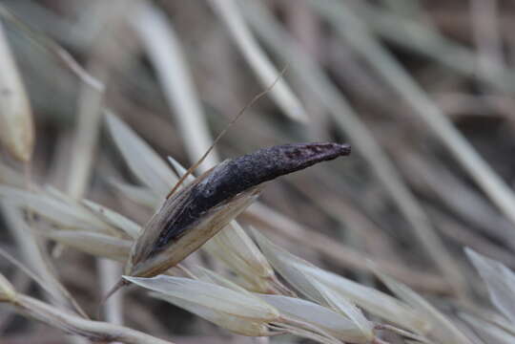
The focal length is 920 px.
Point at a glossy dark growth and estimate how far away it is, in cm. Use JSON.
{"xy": [244, 180], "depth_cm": 5.4}
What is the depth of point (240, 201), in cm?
5.5
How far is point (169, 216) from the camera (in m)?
0.057
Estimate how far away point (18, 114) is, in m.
0.072
